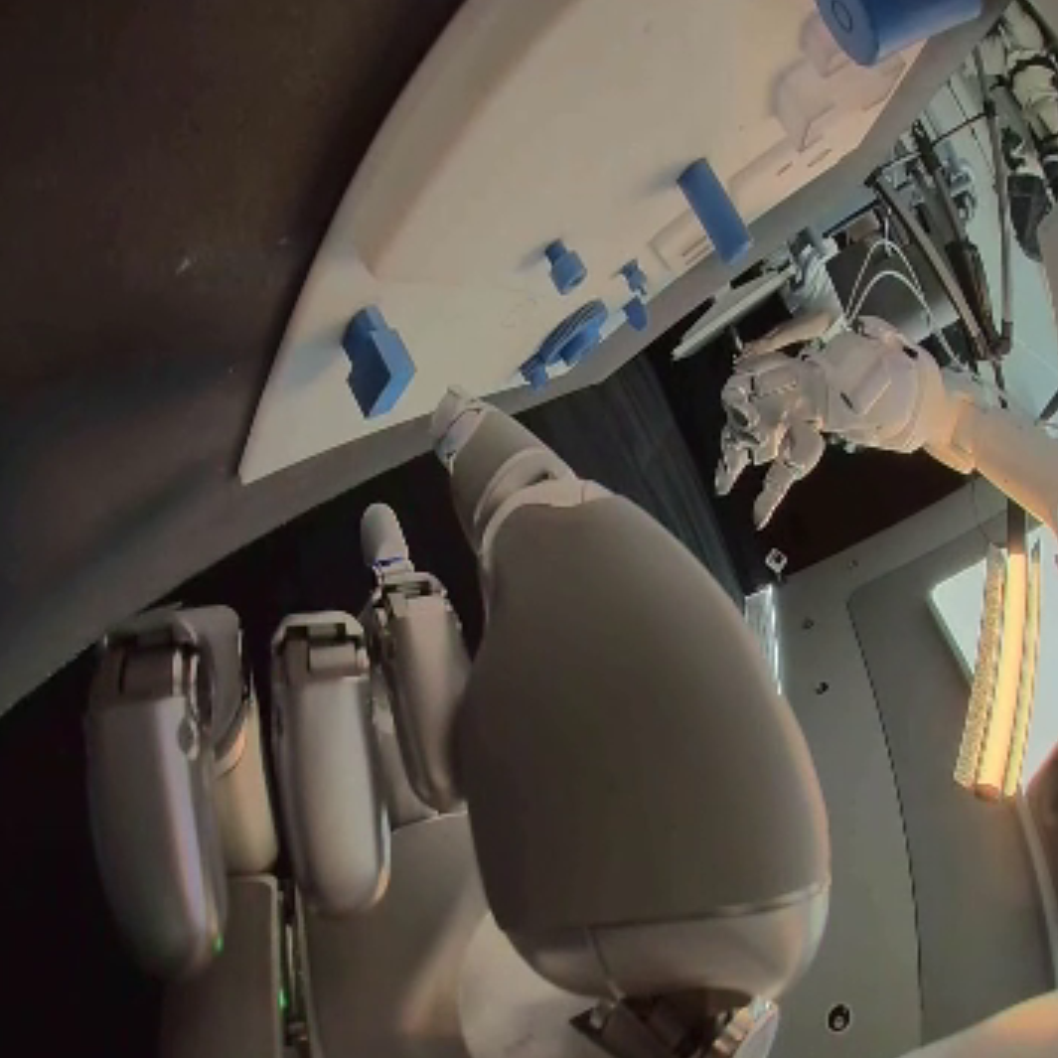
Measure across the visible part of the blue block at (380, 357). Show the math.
Actual span ≈ 2.1 cm
Opposite edges: (349, 373), (405, 345)
Apparent span = √((405 − 349)² + (373 − 345)²) = 63 px
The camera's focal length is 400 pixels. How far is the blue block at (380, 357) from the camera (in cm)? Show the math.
Depth = focal length × actual span ÷ apparent span = 400 × 2.1 ÷ 63 = 13.3 cm
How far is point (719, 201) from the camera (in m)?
0.123
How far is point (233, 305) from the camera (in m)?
0.088
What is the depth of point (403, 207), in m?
0.081
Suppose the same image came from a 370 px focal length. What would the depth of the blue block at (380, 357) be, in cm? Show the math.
Depth = focal length × actual span ÷ apparent span = 370 × 2.1 ÷ 63 = 12.3 cm
